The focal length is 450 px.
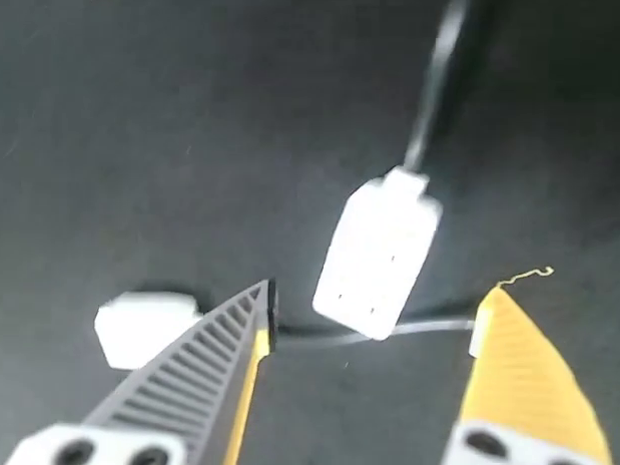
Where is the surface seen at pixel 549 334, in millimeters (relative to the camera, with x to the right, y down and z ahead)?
(85, 36, 166)

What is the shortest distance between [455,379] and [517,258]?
5.9cm

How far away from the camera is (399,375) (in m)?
0.20

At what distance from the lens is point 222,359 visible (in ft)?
0.33

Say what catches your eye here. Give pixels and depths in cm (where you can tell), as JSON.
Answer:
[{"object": "small white block", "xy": [145, 326], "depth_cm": 22.6}, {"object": "outlet socket", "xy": [378, 256]}]

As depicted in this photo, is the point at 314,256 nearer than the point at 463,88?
No

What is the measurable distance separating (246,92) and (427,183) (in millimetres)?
79

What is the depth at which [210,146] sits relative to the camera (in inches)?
7.71

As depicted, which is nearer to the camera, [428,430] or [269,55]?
[269,55]

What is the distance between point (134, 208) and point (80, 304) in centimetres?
8.8

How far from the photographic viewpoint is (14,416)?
364 mm

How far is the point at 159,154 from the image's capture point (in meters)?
0.21

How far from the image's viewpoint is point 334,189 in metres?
0.18

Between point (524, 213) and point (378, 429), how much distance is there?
121 mm

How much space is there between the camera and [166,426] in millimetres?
81

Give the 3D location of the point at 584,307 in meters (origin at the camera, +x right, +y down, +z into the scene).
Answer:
(0.093, 0.025, 0.158)

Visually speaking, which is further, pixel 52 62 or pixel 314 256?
pixel 52 62

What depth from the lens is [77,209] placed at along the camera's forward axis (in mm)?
246
